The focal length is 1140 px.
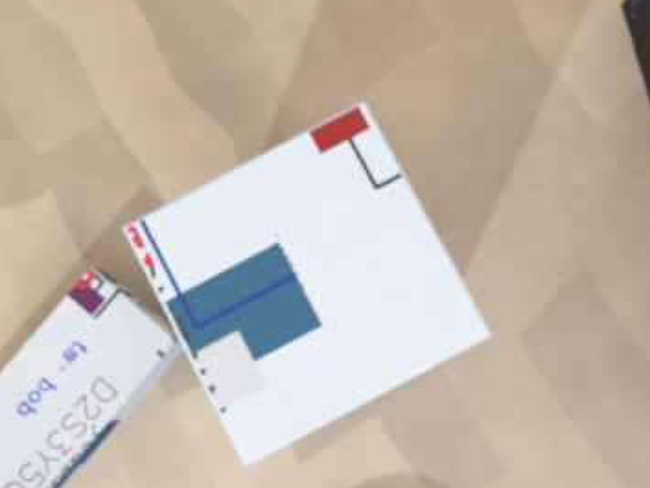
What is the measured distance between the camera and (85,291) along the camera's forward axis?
0.44 m

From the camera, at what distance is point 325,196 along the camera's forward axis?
0.29m

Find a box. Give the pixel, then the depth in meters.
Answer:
[306,282], 0.285 meters

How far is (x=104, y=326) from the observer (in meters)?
0.44

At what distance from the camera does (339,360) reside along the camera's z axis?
28.3 centimetres
